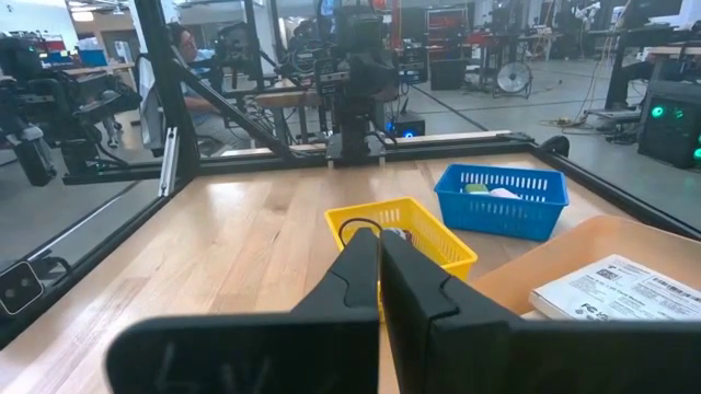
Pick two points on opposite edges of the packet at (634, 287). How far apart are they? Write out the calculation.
Real size ≈ 12.3 cm
Edge pixels: (541, 286), (692, 288)
Size in pixels = √((692 - 541)² + (288 - 286)²) = 151 px
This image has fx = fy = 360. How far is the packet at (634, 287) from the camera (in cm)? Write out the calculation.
Depth = focal length × real size / size in pixels = 360 × 12.3 / 151 = 29.3 cm
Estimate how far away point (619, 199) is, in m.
0.488
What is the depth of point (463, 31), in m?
4.209
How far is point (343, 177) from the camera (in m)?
0.684
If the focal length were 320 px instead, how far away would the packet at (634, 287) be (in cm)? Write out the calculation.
Depth = focal length × real size / size in pixels = 320 × 12.3 / 151 = 26.1 cm
